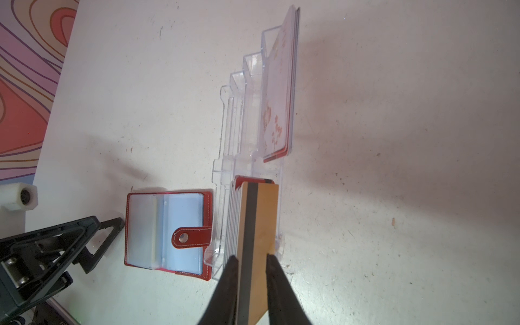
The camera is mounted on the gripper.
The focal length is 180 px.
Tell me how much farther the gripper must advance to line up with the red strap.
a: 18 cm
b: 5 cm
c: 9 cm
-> c
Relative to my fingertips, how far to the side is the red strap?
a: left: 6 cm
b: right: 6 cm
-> a
